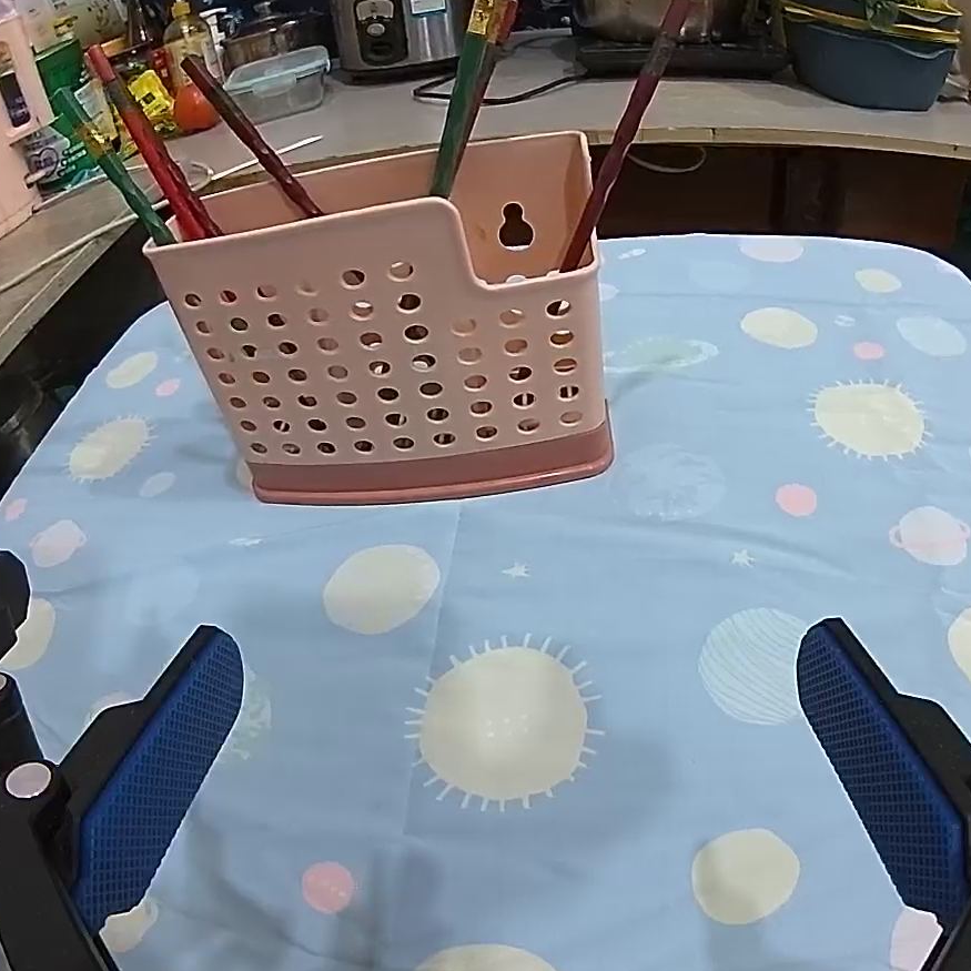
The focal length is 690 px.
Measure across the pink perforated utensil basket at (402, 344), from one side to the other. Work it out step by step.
True span ≈ 15.9 cm
Edges: (361, 161), (415, 500)
Apparent span = √((415 − 361)² + (500 − 161)²) = 343 px
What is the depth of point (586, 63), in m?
0.77
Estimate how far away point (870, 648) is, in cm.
23.3
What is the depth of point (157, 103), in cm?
85.1
